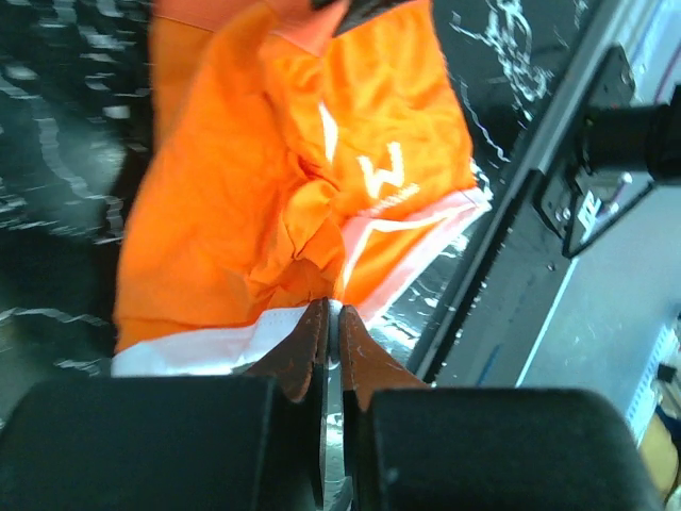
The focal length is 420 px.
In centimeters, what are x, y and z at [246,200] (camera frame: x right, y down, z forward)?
(-3.6, -2.2, 15.8)

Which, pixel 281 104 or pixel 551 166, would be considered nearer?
pixel 281 104

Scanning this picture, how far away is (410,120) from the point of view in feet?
0.930

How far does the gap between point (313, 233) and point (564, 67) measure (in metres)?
0.367

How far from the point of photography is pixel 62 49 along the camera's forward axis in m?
0.175

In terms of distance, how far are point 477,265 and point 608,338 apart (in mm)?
290

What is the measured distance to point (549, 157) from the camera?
0.393 metres

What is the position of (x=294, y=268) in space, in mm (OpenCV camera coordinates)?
(-17, 3, 147)

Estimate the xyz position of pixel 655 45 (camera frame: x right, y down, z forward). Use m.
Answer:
(0.362, -0.247, 0.474)

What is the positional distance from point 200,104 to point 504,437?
154 millimetres

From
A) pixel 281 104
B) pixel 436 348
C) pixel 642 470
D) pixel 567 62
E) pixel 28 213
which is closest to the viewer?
pixel 642 470

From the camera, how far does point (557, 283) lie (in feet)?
1.426

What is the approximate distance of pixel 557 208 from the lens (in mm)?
401

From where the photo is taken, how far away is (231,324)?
16.0 centimetres

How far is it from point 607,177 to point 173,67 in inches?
16.68

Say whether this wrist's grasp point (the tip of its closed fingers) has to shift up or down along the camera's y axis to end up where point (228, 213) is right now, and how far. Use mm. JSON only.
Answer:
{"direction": "up", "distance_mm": 37}

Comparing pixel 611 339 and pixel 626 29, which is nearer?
pixel 626 29

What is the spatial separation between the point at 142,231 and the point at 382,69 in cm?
18.4

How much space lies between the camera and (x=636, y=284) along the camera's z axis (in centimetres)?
56.6

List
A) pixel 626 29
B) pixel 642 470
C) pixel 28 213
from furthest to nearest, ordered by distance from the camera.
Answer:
pixel 626 29 → pixel 28 213 → pixel 642 470

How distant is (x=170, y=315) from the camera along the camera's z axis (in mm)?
162

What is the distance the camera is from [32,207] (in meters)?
0.179

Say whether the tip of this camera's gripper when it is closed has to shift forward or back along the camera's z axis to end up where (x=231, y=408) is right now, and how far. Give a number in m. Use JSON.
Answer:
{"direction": "back", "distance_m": 0.116}

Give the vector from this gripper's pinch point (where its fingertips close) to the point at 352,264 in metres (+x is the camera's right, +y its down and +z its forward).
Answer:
(0.008, -0.016, 0.101)

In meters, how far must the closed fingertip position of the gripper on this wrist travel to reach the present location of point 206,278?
0.052

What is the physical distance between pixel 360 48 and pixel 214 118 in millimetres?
139

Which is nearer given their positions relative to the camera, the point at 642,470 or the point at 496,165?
the point at 642,470
